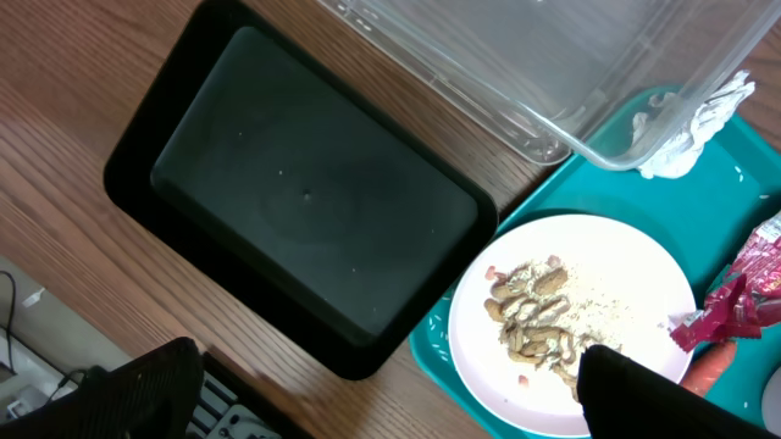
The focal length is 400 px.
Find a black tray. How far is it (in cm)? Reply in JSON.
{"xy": [277, 181], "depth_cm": 33.5}
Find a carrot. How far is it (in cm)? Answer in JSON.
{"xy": [714, 361], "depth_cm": 30.6}
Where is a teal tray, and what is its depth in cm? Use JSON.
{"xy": [698, 211], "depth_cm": 30.3}
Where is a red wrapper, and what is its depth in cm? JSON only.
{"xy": [741, 310], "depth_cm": 29.1}
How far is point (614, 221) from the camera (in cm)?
28.9
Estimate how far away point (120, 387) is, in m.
0.069
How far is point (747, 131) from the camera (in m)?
0.277
